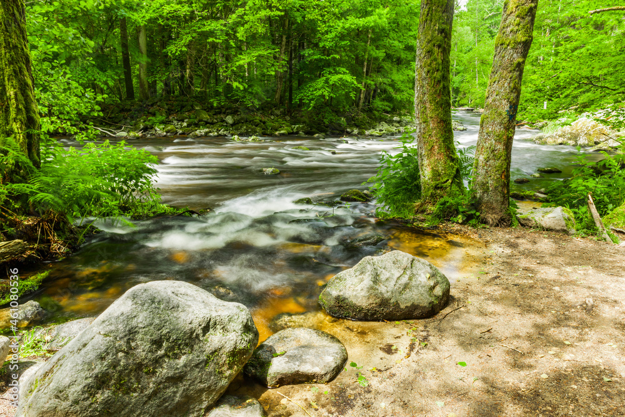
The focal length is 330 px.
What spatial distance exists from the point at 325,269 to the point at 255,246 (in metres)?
1.49

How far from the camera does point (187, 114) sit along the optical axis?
21.4 meters

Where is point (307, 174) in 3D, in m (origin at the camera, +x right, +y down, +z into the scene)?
(-0.17, -1.26, 12.09)

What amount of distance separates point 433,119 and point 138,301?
5588mm

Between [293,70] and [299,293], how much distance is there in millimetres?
22954

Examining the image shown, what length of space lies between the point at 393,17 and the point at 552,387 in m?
25.8

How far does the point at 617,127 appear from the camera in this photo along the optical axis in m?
7.21

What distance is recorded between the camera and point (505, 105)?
5.38 meters

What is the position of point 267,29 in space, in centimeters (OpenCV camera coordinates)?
(-286, -1134, 2083)

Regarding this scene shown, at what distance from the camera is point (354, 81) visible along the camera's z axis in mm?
21406

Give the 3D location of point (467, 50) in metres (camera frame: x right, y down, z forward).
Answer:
(22.58, -22.99, 47.91)

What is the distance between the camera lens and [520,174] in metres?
11.1

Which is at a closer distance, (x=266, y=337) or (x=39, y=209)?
(x=266, y=337)

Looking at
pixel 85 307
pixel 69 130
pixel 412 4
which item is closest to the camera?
pixel 85 307

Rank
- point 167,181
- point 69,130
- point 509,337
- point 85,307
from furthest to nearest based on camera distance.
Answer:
point 167,181
point 69,130
point 85,307
point 509,337

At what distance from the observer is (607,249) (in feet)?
15.8

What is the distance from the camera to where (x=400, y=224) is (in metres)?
6.57

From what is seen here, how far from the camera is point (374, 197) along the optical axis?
852cm

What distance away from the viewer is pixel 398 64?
94.0 ft

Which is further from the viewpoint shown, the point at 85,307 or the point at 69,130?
the point at 69,130

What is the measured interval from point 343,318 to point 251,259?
2163mm

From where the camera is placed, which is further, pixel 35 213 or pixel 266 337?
pixel 35 213

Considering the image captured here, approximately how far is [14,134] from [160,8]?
17.3 meters
